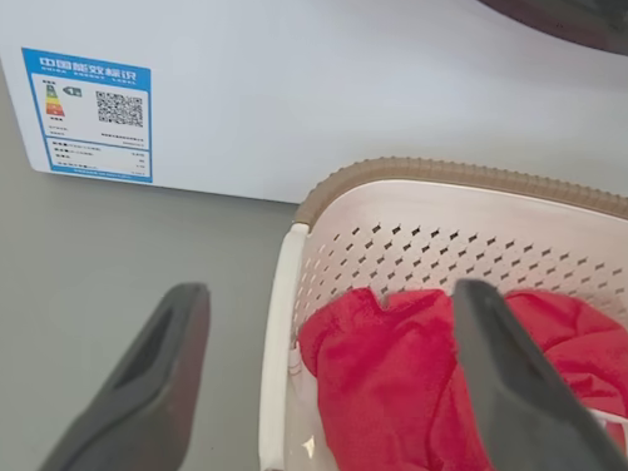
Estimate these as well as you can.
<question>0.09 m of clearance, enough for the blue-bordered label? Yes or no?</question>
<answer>Yes.</answer>
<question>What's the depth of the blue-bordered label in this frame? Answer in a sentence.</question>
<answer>The blue-bordered label sits about 0.358 m away.</answer>
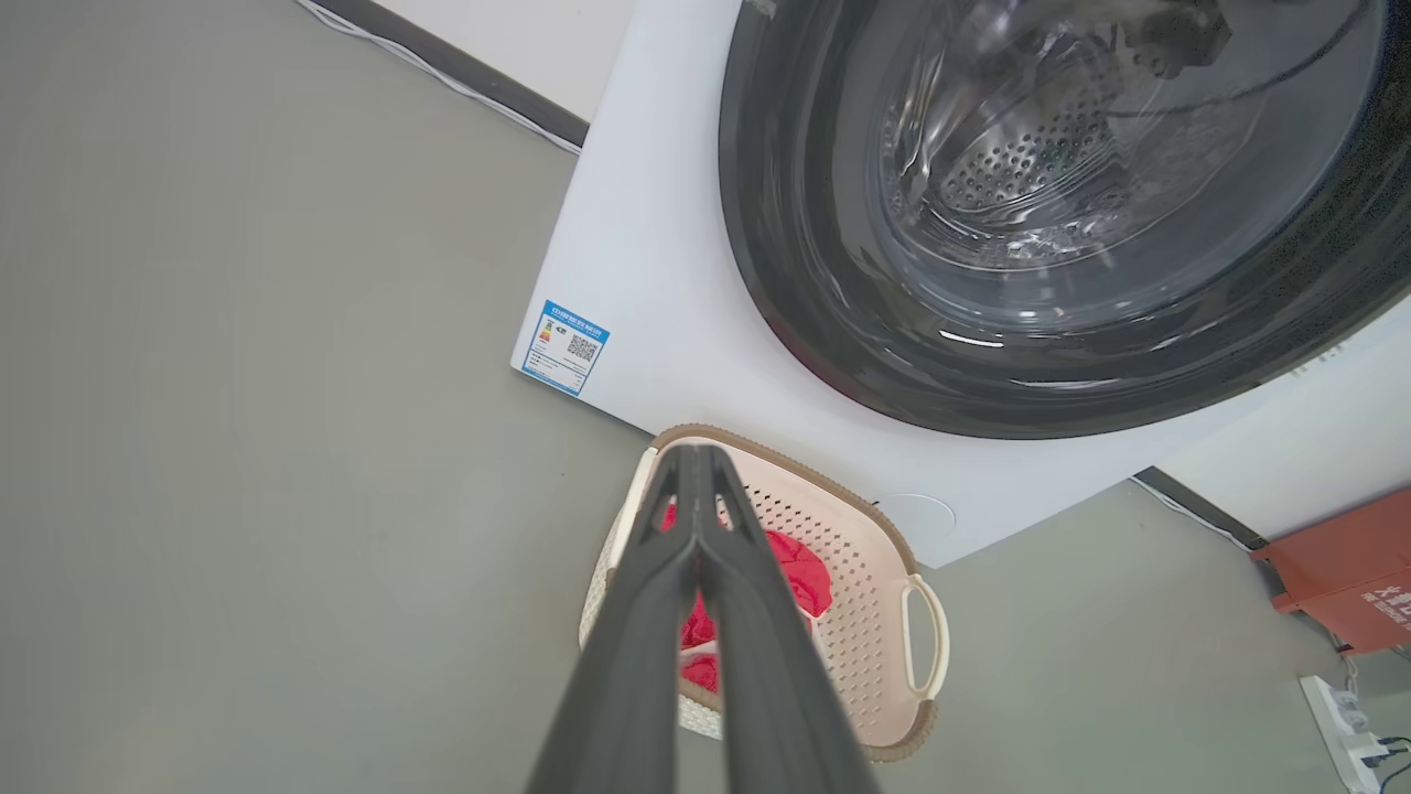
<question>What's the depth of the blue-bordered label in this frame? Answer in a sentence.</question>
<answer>The blue-bordered label sits about 0.554 m away.</answer>
